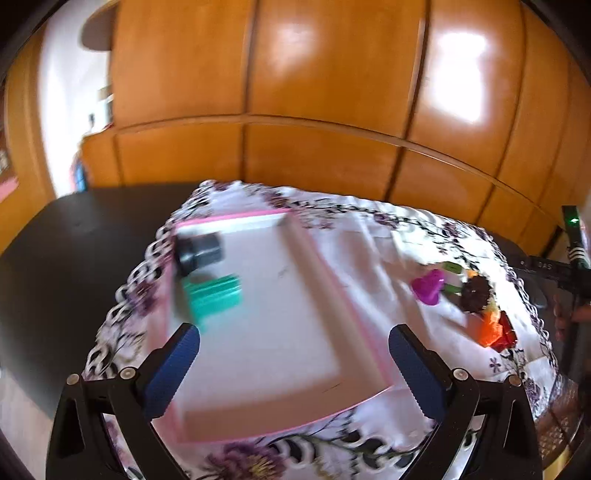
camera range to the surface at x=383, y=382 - 17.5 cm
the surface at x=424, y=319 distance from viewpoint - 26.9 cm
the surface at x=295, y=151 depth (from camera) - 49.3 cm
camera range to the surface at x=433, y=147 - 45.9 cm
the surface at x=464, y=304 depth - 29.2 cm
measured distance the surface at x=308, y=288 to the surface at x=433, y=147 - 50.7 cm
